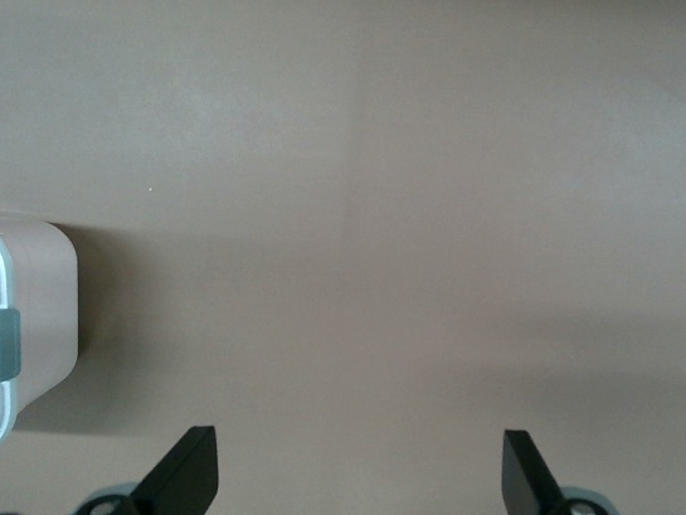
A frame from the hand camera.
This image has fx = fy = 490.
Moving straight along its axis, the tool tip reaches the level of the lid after 254 millimeters.
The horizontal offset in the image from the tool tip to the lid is 324 millimeters left.
